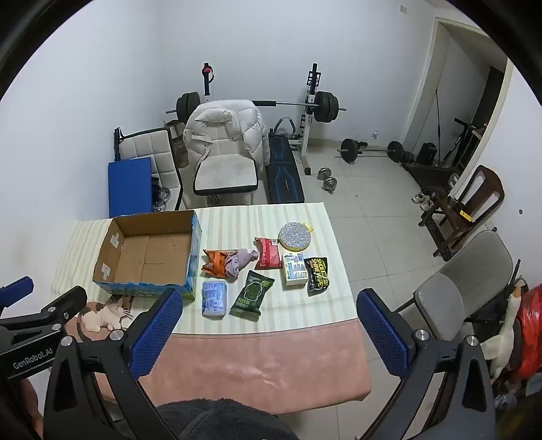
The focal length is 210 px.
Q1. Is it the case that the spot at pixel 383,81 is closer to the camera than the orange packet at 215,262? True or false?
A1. false

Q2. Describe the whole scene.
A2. A table with a striped cloth holds an open cardboard box and a scattering of colourful packets. Behind it are several chairs, one draped with a puffy white jacket, and a barbell on a rack against a white wall. More chairs and a doorway are on the right side of the tiled room.

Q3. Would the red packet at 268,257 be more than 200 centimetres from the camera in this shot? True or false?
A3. false

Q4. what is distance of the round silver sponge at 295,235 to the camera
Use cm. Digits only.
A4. 68.7

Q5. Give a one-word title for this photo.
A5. Tabletop

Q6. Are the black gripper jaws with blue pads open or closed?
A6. The gripper jaws are open.

